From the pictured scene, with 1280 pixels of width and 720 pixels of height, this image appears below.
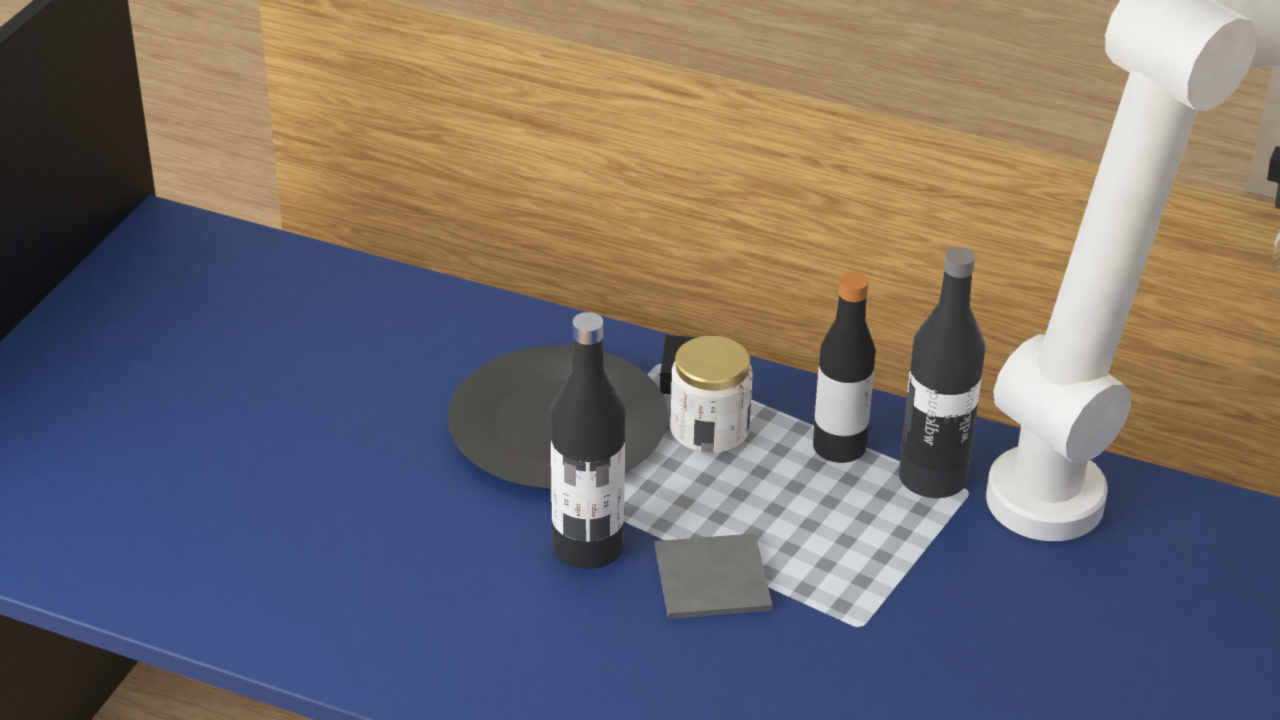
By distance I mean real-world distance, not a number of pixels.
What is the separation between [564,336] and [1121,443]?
77.1cm

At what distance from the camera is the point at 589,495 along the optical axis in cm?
238.7

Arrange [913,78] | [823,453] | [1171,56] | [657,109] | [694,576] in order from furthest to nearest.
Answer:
[913,78]
[657,109]
[823,453]
[694,576]
[1171,56]

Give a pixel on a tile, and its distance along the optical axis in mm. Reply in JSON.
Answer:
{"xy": [712, 576], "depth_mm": 2434}

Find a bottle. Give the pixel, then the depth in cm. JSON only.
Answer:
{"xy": [845, 377], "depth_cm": 251.1}

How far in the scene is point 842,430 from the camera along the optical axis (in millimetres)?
2558

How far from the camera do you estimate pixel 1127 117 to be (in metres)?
2.26

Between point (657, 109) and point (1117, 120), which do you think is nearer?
point (1117, 120)

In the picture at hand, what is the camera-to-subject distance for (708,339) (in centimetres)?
258.6

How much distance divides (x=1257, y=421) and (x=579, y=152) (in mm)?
938

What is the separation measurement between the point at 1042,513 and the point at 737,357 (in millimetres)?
371

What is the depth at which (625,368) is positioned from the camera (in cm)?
269.1

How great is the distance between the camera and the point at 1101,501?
2496 mm

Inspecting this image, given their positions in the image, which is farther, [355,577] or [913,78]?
[913,78]

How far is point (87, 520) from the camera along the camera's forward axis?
2.50m

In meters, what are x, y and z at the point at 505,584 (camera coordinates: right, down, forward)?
(-0.140, 0.234, 2.433)

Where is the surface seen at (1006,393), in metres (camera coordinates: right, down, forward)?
(0.384, 0.035, 2.442)

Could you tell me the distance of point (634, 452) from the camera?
257.8 centimetres

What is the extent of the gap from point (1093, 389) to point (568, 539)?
56.3cm
